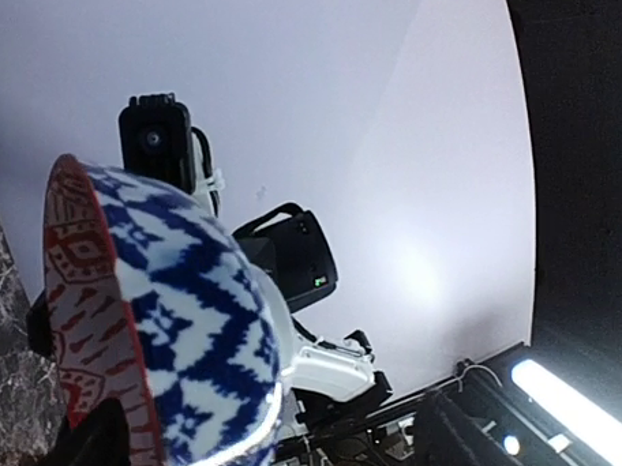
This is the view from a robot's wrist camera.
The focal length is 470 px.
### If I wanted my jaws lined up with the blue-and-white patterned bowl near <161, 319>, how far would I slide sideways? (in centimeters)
2 cm to the left

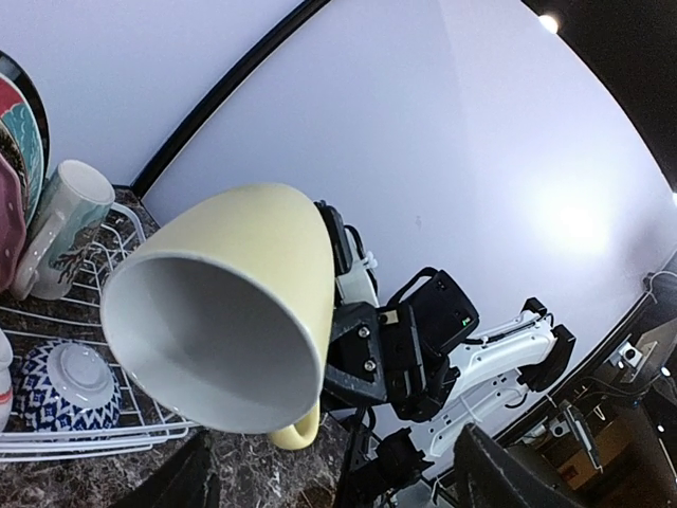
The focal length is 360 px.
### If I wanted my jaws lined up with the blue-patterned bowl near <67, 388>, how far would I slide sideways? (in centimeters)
22 cm to the left

